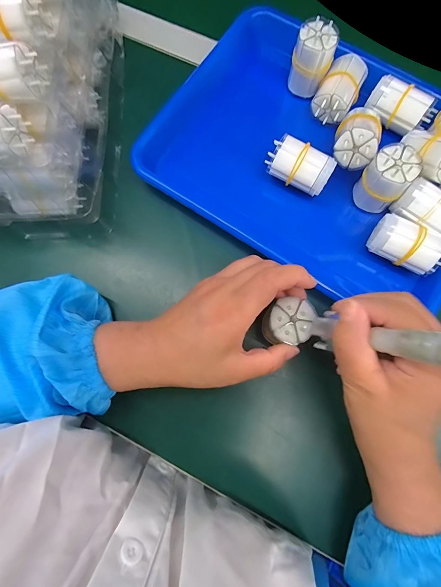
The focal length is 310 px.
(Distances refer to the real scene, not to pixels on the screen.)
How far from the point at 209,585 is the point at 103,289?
252 millimetres

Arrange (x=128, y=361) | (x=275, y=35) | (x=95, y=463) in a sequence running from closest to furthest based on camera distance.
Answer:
(x=95, y=463) → (x=128, y=361) → (x=275, y=35)

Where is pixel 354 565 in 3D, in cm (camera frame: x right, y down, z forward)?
(10.2, 20.7, 23.4)

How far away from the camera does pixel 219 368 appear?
228 mm

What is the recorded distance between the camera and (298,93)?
0.34 m

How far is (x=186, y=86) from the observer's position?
1.086 feet

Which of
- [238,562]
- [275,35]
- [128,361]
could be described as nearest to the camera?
[238,562]

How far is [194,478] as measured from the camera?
11.21 inches

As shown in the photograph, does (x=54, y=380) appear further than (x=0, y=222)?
No

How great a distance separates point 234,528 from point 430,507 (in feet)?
0.43

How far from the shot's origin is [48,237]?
1.107ft

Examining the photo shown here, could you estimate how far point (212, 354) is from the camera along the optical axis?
22.0 cm

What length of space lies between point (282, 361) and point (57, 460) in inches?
6.52

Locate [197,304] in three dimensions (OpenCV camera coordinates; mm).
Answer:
(-17, 8, 232)

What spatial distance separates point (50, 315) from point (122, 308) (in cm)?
7.8

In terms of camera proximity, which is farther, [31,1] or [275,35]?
[275,35]

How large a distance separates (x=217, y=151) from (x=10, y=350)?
0.917 feet

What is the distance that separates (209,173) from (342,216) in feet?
0.51

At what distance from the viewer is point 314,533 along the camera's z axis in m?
0.27

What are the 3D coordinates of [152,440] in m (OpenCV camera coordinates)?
(-0.065, 0.140, 0.292)

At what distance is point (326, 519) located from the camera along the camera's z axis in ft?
0.90

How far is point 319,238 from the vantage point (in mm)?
360

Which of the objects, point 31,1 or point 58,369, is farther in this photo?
point 31,1
